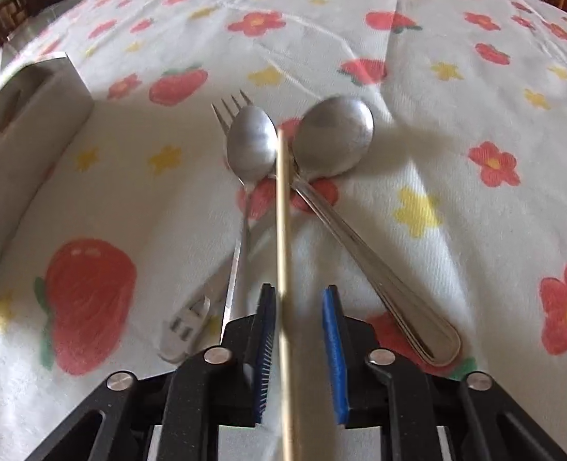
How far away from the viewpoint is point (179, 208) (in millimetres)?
166

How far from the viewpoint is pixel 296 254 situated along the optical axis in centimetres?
14.5

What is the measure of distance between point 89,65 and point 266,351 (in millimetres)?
359

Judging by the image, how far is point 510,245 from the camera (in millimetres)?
132

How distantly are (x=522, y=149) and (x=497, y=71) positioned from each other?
91 millimetres

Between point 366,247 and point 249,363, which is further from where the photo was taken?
point 366,247

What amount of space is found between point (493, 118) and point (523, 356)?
5.99 inches

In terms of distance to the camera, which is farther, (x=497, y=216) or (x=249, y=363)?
(x=497, y=216)

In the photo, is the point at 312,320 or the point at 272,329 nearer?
the point at 272,329

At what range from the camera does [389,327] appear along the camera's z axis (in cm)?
12.4

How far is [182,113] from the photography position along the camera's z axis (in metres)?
0.20

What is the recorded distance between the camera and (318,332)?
0.13m

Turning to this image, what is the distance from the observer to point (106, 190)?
180 millimetres

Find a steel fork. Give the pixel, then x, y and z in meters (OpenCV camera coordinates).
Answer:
[228, 106], at (-0.037, -0.082, 0.199)

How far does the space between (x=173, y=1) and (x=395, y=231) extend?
1.353ft

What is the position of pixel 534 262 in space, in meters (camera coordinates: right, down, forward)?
(0.128, 0.018, 0.125)

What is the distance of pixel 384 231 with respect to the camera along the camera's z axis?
0.476 feet

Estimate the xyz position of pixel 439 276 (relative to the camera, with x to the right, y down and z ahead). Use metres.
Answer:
(0.070, 0.021, 0.131)
